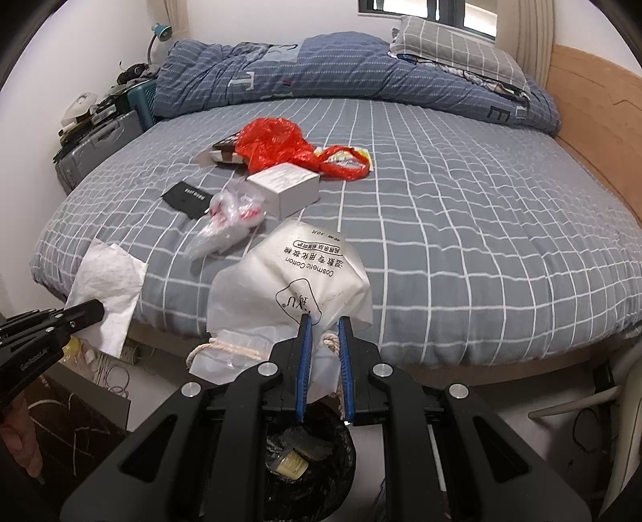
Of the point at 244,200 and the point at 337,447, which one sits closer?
the point at 244,200

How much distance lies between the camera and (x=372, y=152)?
1.413 feet

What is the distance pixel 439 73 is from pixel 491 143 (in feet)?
1.403

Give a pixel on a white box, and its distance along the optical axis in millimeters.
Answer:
[287,189], 280 millimeters

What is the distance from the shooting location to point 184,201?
0.333 m

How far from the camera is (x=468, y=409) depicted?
0.053 m

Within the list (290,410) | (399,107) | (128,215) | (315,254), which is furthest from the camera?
(399,107)

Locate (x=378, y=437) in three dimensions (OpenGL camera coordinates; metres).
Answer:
(0.134, -0.459, -0.519)

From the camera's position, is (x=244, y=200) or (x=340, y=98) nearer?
(x=244, y=200)

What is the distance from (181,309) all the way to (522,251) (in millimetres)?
431

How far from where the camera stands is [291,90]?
2.686ft

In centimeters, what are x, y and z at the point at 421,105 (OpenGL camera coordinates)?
(37.6, 62.3, -79.4)

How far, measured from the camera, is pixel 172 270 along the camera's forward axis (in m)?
0.251

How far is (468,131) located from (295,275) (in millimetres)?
797

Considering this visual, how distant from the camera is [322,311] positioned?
120 mm

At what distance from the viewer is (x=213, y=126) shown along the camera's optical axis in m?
0.665

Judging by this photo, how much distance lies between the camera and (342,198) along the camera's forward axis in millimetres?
331

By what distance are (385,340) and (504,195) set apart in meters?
0.350

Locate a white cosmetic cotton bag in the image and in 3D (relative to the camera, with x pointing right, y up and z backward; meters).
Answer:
[297,281], at (-0.015, -0.010, -0.123)
